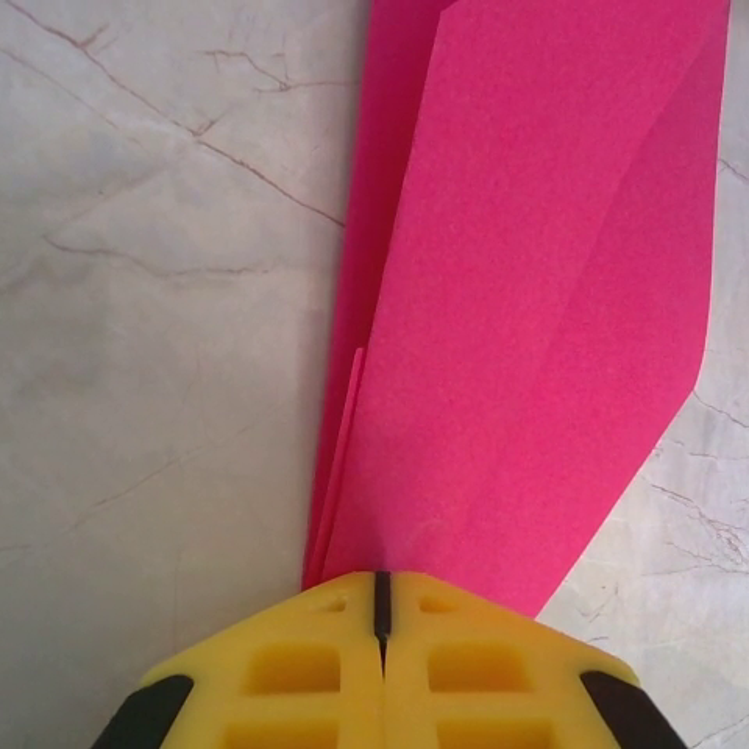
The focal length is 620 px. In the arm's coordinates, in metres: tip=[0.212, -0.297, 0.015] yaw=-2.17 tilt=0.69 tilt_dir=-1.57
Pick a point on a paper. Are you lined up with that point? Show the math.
Paper: pixel (534, 347)
Where the gripper would land if lowered straight down: (372, 601)
Offset right in the picture ~ 0.033 m
Offset up in the picture ~ 0.038 m
Picture right, in the arm's axes = (cos(yaw), sin(yaw)) = (cos(-2.17), sin(-2.17)) = (-0.564, -0.826)
Picture up, in the arm's axes = (-sin(yaw), cos(yaw)) = (0.826, -0.564)
Move = offset right * picture right + offset up * picture up = 0.033 * (-0.564, -0.826) + 0.038 * (0.826, -0.564) = (0.013, -0.049) m
Target = tip + move = (0.212, -0.297) + (0.013, -0.049) = (0.225, -0.346) m
Distance to move = sqrt(0.013**2 + (-0.049)**2) = 0.051 m
Lined up (within 0.02 m)? 0.051 >= 0.02, so no
